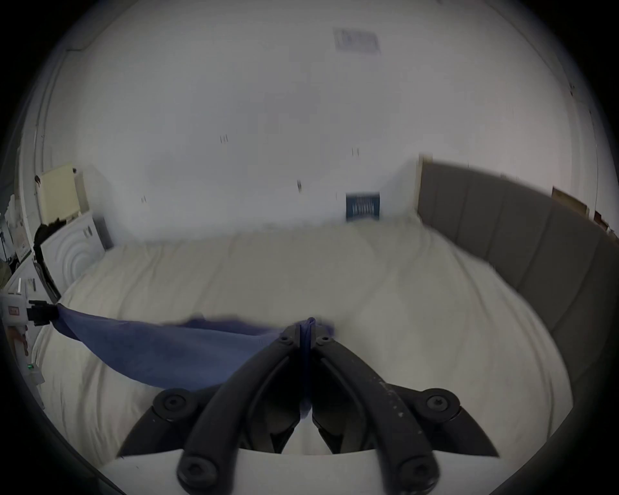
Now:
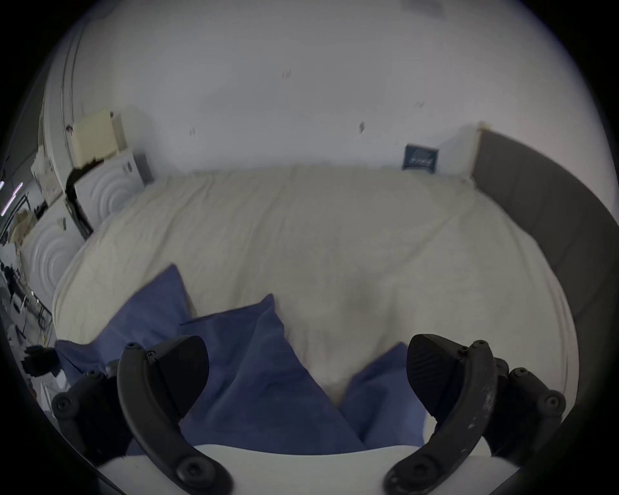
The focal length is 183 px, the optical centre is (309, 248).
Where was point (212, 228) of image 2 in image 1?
[158, 312]
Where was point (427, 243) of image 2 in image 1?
[360, 311]
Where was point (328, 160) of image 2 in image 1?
[272, 223]
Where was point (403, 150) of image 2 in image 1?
[344, 200]
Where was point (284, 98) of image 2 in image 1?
[224, 164]
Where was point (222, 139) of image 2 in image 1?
[172, 207]
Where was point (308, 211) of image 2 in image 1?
[242, 291]
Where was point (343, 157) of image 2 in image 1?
[286, 217]
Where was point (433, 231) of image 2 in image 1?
[368, 294]
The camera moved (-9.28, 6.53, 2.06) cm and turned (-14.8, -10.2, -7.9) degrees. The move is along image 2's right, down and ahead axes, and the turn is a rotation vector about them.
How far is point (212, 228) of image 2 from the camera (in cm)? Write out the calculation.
Match in image 1: (158, 312)
Lens distortion: too large to triangulate
Depth by eye ≈ 42.9 cm
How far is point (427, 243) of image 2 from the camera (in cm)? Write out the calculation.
Match in image 1: (360, 311)
Lens distortion: too large to triangulate
Depth by eye ≈ 33.0 cm
